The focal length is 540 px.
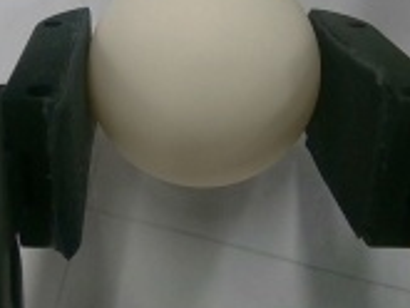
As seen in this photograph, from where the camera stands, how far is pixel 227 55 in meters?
0.070

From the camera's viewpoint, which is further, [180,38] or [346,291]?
[346,291]

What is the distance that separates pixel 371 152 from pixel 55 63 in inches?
1.75

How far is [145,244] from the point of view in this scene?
10.9 centimetres

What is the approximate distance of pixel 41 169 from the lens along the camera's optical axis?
0.227 ft

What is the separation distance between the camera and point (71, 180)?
0.244 feet

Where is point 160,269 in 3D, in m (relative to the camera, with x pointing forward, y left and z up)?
(0.108, 0.009, -0.022)

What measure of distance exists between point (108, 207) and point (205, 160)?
40 millimetres

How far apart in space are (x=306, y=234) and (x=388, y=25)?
0.194 feet

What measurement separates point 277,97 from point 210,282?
49mm

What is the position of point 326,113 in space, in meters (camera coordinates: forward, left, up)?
(0.086, -0.019, 0.007)

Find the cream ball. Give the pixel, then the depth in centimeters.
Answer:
(205,68), 7.0 centimeters

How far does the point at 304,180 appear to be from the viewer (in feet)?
0.395

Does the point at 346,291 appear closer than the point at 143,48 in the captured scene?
No

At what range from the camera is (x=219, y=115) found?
7.2 centimetres

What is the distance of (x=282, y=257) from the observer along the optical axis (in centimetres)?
11.4

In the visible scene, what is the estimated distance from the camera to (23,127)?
2.65 inches
